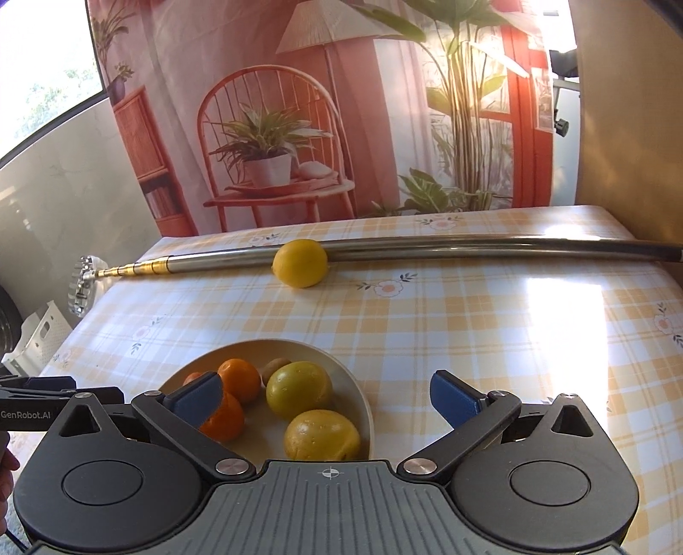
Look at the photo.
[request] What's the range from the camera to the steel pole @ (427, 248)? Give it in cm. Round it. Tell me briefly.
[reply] From the lens, the steel pole @ (427, 248) is about 36 centimetres away.
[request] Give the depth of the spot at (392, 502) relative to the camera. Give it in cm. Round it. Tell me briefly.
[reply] The estimated depth of the spot at (392, 502) from the camera is 5 centimetres.
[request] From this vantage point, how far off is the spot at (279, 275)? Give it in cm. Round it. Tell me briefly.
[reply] From the viewpoint of this photo, the spot at (279, 275) is 37 centimetres away.
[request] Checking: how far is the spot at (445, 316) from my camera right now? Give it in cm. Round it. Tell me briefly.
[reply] Along the camera's viewing axis, the spot at (445, 316) is 29 centimetres out.
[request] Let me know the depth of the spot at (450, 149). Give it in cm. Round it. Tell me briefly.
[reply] From the lens, the spot at (450, 149) is about 63 centimetres away.
